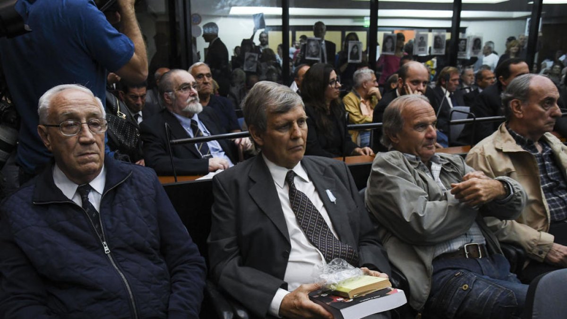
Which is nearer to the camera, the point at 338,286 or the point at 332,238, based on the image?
the point at 338,286

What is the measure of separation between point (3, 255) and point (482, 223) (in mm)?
2371

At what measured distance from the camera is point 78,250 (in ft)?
6.76

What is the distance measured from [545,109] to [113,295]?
2828 millimetres

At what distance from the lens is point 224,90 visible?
28.1ft

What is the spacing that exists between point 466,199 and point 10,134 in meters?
2.20

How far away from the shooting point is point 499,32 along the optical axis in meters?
11.2

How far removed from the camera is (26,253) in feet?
6.59

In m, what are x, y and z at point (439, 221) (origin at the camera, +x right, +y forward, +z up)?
(0.79, 2.59, -0.31)

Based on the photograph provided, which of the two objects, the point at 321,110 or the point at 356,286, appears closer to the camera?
the point at 356,286

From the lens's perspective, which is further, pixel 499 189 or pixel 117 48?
pixel 499 189

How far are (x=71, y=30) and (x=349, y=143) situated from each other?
11.7 feet

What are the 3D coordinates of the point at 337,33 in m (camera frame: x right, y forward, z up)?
(1.00, 9.55, 2.35)

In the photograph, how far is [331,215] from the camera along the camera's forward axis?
8.39 feet

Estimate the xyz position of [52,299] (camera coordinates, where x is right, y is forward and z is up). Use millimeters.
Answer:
(-930, 2064, -564)

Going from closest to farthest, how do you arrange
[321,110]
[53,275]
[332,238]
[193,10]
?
[53,275] < [332,238] < [321,110] < [193,10]

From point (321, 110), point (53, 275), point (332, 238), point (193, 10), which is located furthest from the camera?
point (193, 10)

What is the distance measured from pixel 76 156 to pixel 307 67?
5.75m

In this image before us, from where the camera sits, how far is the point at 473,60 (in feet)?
35.8

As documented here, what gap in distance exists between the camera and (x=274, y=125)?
2584 millimetres

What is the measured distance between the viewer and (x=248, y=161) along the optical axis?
2695 millimetres

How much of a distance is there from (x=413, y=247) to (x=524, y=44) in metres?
10.1

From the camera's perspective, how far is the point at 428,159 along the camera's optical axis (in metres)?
2.97
